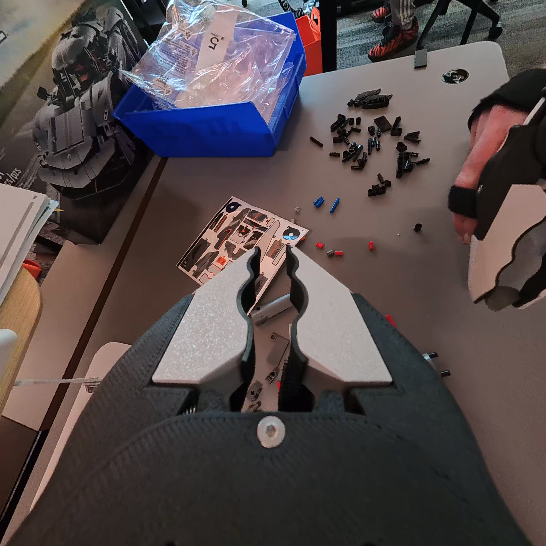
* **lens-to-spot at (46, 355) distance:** 37 centimeters
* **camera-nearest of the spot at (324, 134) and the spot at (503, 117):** the spot at (503, 117)
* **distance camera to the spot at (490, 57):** 36 centimeters
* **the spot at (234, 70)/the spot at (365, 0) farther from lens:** the spot at (365, 0)
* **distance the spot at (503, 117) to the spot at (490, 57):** 35 centimeters
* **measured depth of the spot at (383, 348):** 7 centimeters
